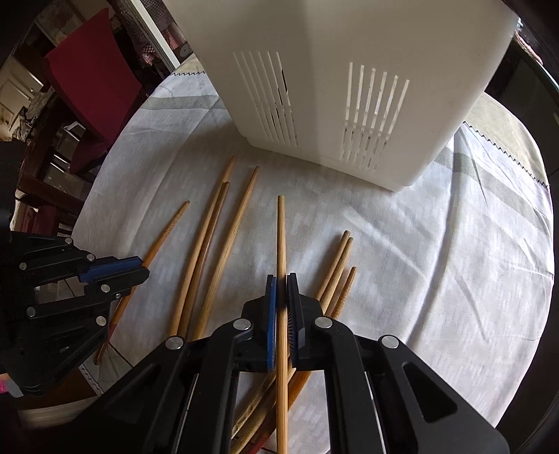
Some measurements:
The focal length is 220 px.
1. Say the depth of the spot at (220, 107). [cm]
Approximately 19.1 cm.
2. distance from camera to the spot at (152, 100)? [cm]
22.5 cm or so.
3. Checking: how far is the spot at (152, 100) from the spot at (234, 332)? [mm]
About 313 mm.
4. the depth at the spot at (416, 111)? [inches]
Somewhere near 2.5 in.
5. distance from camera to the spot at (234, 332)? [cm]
The camera is 7.1 cm from the spot at (234, 332).
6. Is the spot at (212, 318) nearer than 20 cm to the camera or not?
yes
